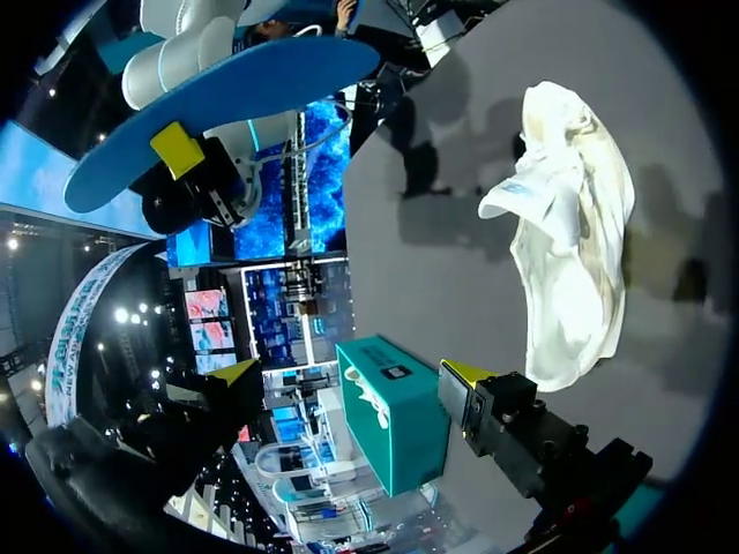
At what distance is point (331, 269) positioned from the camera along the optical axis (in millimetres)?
5354

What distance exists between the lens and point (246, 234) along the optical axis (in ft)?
7.312

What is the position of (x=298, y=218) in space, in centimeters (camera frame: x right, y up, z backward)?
(-64.2, 58.3, -237.4)

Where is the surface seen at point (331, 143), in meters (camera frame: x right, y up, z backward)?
(-0.323, 1.433, -2.355)

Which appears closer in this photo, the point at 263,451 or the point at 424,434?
the point at 424,434

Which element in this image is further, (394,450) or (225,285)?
(225,285)

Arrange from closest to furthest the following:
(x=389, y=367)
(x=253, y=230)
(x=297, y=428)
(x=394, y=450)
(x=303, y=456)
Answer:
(x=394, y=450) < (x=389, y=367) < (x=253, y=230) < (x=303, y=456) < (x=297, y=428)

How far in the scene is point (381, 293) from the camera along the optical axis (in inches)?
27.66

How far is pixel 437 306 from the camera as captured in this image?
45.5 cm

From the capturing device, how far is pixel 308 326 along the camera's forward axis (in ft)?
21.908

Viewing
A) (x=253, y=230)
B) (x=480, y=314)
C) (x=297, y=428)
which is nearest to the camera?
(x=480, y=314)

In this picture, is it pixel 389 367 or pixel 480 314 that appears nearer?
pixel 480 314

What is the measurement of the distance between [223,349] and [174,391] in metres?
7.267

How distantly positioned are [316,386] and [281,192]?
5457 millimetres

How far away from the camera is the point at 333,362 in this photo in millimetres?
6020

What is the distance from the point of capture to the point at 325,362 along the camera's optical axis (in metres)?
6.461

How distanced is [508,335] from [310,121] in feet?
8.778

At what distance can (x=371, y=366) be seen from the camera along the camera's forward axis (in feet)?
1.750

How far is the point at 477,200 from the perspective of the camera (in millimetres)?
321

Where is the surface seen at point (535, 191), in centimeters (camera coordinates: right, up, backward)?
(10.0, 4.9, -10.9)

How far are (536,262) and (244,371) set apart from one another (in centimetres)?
21.4

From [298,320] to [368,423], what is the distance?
20.430 ft

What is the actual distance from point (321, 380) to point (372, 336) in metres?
6.234
